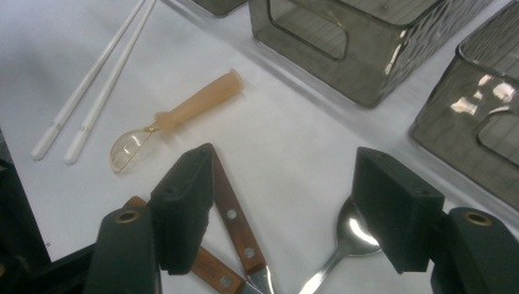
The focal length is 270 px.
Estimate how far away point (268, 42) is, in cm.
26.5
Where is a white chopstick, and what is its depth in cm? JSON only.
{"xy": [44, 143], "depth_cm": 22.3}
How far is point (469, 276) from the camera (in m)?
0.053
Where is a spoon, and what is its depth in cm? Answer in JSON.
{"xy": [224, 88], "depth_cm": 22.7}
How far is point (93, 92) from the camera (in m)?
0.257
